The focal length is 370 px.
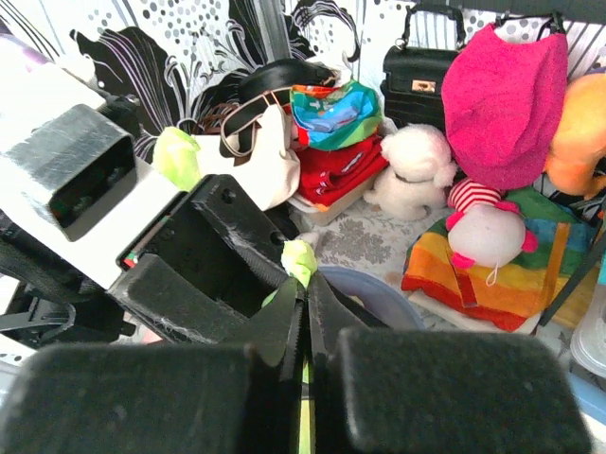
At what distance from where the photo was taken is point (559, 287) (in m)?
0.585

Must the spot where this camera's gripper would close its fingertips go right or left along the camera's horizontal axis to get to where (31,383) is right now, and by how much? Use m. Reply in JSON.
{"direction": "left", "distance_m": 0.025}

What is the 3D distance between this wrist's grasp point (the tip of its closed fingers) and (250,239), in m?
0.046

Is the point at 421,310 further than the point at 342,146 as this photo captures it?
No

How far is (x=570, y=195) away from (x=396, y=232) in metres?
0.326

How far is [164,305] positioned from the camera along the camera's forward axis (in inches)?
5.88

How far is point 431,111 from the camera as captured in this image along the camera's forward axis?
0.665m

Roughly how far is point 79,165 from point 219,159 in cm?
73.6

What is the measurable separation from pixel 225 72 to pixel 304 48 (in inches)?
7.71

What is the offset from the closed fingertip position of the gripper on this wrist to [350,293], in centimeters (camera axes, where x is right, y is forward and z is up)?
(5.7, 30.1, -5.7)

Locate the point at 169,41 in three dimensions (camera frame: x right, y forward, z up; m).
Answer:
(-0.268, 0.725, 0.381)

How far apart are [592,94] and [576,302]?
12.70 inches

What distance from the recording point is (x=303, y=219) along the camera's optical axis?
2.805ft

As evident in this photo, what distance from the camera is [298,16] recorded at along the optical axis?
819 millimetres

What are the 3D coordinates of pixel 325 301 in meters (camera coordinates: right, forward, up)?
(0.006, 0.106, -0.020)

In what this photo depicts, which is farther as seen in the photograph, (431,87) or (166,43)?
(166,43)

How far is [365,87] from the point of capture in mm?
824

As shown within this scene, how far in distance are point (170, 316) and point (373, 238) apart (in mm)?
686

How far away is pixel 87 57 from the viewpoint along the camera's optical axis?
2.068ft

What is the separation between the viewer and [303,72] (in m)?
0.785

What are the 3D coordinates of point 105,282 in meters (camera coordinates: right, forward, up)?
(-0.080, 0.147, -0.020)

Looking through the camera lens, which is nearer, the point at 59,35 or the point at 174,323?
the point at 174,323

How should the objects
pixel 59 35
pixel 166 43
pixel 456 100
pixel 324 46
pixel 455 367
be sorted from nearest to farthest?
pixel 455 367 → pixel 456 100 → pixel 59 35 → pixel 166 43 → pixel 324 46

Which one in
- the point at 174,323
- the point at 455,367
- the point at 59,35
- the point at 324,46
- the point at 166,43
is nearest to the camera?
the point at 455,367

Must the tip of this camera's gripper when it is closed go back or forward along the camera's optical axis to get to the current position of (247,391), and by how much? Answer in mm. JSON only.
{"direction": "back", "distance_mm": 114}

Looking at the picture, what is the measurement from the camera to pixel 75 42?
0.606 meters

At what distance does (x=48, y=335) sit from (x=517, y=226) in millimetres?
660
